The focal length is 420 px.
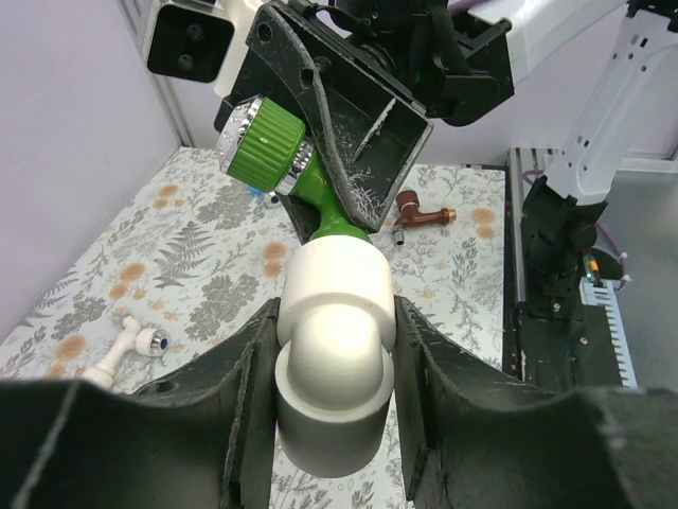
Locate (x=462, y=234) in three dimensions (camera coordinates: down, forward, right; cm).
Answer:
(-3.4, 67.7, 19.1)

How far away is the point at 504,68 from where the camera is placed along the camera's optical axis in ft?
0.997

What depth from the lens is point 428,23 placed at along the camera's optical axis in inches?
10.63

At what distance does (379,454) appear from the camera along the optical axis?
46.1cm

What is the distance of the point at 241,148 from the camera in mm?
166

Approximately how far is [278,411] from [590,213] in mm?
504

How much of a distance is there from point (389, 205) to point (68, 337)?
2.049 feet

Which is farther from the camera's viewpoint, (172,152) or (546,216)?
(172,152)

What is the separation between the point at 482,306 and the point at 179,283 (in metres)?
0.464

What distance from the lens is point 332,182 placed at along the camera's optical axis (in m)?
0.177

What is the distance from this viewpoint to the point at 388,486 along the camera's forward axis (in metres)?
0.437

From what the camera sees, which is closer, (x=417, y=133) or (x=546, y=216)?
(x=417, y=133)

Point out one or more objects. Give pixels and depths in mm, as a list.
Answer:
- green faucet (319, 207): 182 mm
- white elbow (334, 339): 108 mm

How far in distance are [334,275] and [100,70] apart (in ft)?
2.711

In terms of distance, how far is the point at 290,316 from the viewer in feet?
0.391

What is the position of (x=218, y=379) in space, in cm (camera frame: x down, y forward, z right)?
(2.4, 8.0, -2.4)

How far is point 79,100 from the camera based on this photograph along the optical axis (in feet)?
2.311

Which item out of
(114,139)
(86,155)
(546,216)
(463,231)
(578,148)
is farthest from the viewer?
(114,139)
